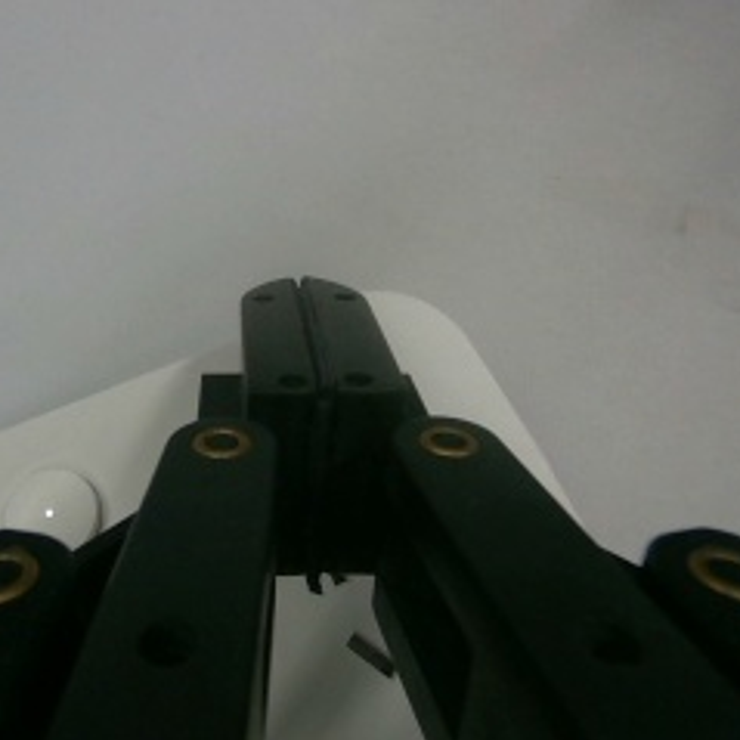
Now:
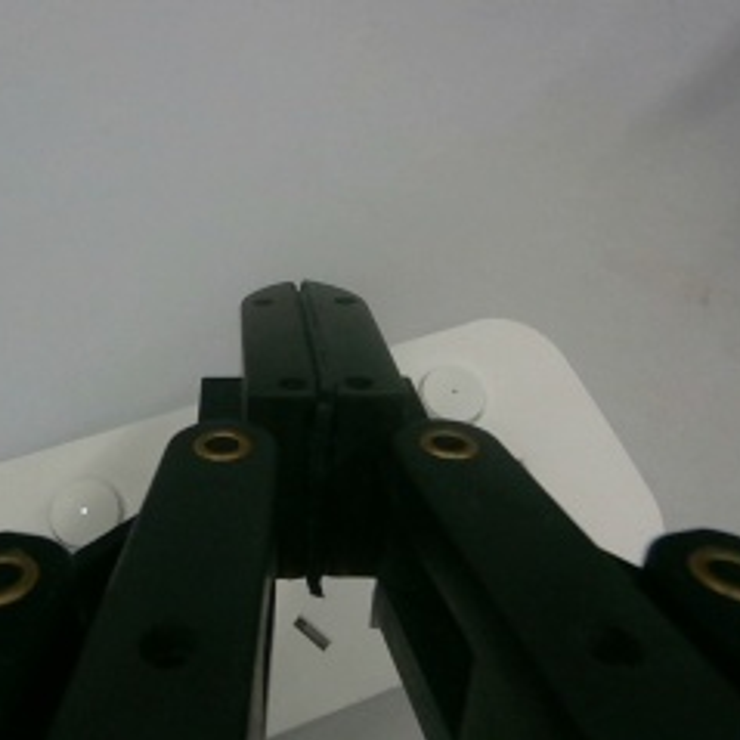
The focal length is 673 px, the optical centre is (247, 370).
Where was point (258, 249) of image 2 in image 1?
[95, 208]
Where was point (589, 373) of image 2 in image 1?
[528, 339]
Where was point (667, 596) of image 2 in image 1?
on the gripper
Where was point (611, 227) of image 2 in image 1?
[559, 138]
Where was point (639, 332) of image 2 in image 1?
[594, 278]
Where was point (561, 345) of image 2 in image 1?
[491, 304]
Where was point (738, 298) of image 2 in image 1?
[726, 220]
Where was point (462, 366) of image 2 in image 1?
hidden
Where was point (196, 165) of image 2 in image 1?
[20, 103]
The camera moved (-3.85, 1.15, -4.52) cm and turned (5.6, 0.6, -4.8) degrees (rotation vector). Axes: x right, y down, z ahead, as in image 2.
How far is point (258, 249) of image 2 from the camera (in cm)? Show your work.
Same point in image 1: (95, 208)
Lens distortion: small
Corrected for the turn = (95, 208) rotated by (-5.6, -0.6, 4.8) degrees = (102, 264)
Parallax in x = 102 - 258 = -156 px
Pixels from centre = 102 - 247 = -145 px
Depth = (focal length × move right - pixels from centre × move ahead) / parallax = (673 × (-3.85) - (-145) × (-4.52)) / (-156) = (-2591.05 - 655.4) / (-156) = -3246.45 / (-156) = 20.8 cm
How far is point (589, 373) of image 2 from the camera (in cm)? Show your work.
Same point in image 1: (528, 339)
Lens distortion: small
Corrected for the turn = (528, 339) rotated by (-5.6, -0.6, 4.8) degrees = (519, 428)
Parallax in x = 519 - 589 = -70 px
Pixels from centre = 519 - 247 = 272 px
Depth = (focal length × move right - pixels from centre × move ahead) / parallax = (673 × (-3.85) - 272 × (-4.52)) / (-70) = (-2591.05 - (-1229.44)) / (-70) = -1361.61 / (-70) = 19.5 cm
